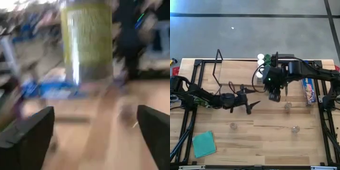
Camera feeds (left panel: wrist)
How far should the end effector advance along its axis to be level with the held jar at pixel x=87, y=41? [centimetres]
2.2
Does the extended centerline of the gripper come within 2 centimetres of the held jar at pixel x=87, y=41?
nope
